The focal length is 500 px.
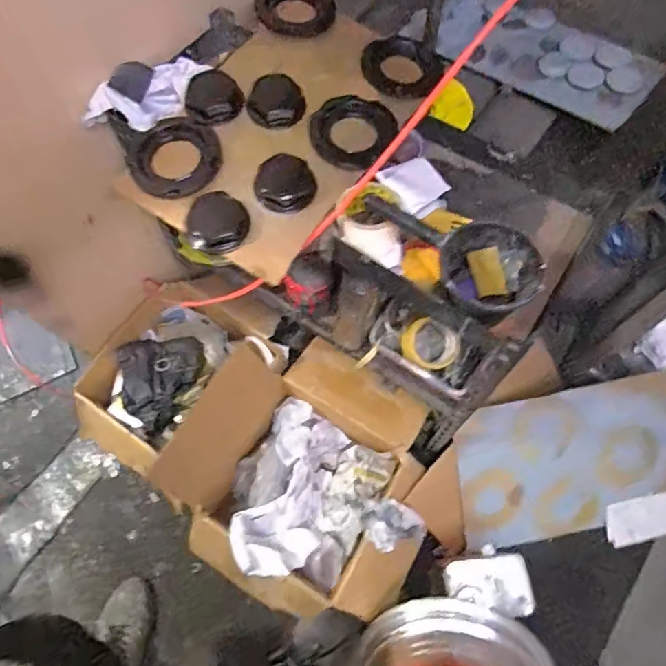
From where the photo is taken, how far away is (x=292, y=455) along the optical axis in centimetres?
118.0

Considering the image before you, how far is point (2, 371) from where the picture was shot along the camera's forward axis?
1397 mm

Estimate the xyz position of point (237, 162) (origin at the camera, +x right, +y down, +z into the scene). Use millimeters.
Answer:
(-147, -264, 772)

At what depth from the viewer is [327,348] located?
1.18 meters

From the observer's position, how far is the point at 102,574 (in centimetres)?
120.6

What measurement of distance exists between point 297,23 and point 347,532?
1.06m

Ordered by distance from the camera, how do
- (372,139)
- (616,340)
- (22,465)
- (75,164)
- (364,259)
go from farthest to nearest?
(22,465) → (616,340) → (75,164) → (372,139) → (364,259)

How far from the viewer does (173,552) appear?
122.3cm

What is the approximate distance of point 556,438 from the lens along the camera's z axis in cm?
117.1

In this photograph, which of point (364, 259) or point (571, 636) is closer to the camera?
point (364, 259)

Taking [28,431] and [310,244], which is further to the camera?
[28,431]

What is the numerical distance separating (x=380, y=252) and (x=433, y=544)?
0.80 m

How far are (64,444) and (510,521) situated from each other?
1157 millimetres

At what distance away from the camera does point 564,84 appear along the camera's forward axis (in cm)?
102.1

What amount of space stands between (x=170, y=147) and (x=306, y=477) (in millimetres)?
790

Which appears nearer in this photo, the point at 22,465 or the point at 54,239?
the point at 54,239

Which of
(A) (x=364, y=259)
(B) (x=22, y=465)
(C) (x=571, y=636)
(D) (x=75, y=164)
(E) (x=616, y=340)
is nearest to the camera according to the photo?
(A) (x=364, y=259)

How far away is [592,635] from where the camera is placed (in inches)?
43.80

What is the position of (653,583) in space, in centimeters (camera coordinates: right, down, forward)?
(81.0, 63.2, 126.3)

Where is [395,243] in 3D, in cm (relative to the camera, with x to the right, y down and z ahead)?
(9.2, -13.3, 73.9)

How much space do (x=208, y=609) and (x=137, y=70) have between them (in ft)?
3.67

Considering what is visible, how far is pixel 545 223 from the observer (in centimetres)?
77.7

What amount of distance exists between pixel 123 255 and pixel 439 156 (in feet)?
2.35
